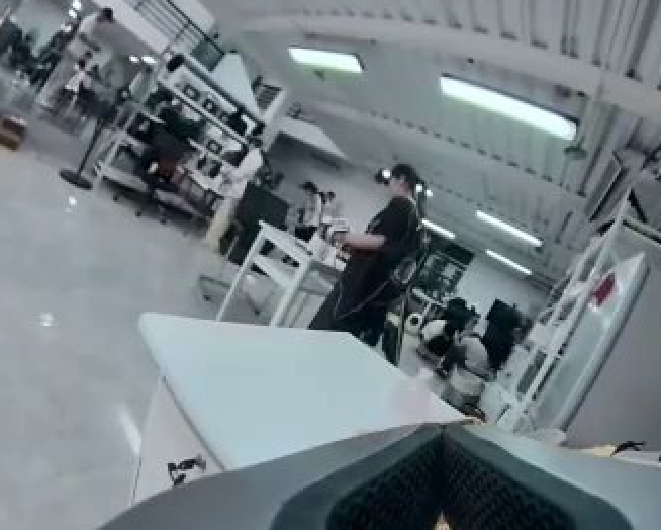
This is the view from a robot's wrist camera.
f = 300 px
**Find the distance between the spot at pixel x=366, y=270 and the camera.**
Somewhere near 5.3 ft.

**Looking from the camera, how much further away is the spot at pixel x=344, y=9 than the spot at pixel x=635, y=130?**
The spot at pixel x=344, y=9 is 3.9 ft farther back.

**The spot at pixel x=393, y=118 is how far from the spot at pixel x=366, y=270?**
approx 11.9 ft

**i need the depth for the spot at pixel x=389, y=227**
I'd say 5.3 ft.

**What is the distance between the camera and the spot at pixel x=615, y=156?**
Close to 5.4 ft.

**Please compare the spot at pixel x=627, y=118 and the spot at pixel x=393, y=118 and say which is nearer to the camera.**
Should be the spot at pixel x=627, y=118.

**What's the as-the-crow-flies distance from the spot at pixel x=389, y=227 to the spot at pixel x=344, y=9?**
Roughly 8.6 ft in a straight line.

